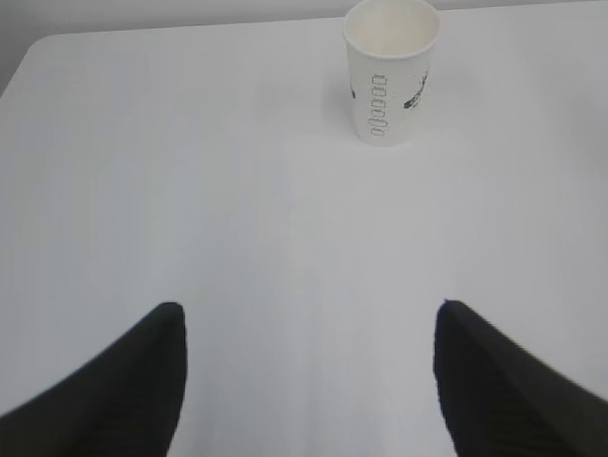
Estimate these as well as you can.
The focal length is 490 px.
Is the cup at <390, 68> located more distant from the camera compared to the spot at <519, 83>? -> No.
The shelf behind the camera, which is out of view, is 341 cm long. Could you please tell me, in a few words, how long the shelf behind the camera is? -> 341 cm
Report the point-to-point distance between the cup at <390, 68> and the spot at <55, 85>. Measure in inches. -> It's about 16.2 inches.
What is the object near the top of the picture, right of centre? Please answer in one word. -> Cup
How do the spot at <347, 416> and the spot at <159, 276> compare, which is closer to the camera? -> Going with the spot at <347, 416>.
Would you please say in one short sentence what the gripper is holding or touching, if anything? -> The gripper isn't holding or touching anything.
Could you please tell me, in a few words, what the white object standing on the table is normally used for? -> Holding drinks
